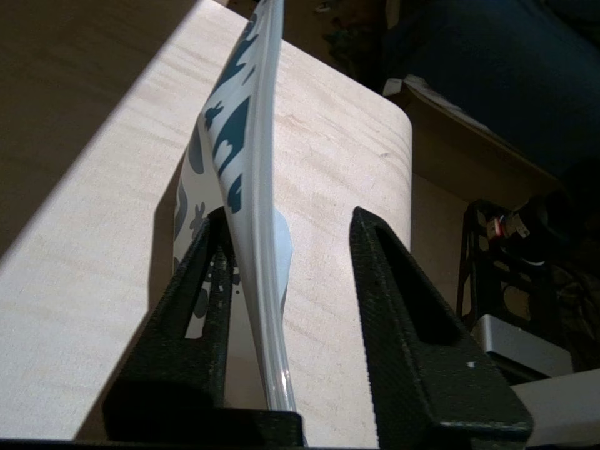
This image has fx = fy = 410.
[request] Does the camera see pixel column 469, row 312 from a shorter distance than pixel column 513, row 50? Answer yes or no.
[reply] yes
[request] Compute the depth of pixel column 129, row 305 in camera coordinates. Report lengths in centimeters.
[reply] Its depth is about 16.4 cm.
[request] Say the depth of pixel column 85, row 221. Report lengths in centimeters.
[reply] Estimated at 17.2 cm.
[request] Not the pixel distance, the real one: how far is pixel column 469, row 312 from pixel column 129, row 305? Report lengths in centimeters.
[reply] ~51.3 cm
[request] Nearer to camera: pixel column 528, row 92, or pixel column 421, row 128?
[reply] That would be pixel column 528, row 92.
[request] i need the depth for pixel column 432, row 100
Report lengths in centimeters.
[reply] 132.8 cm, roughly.
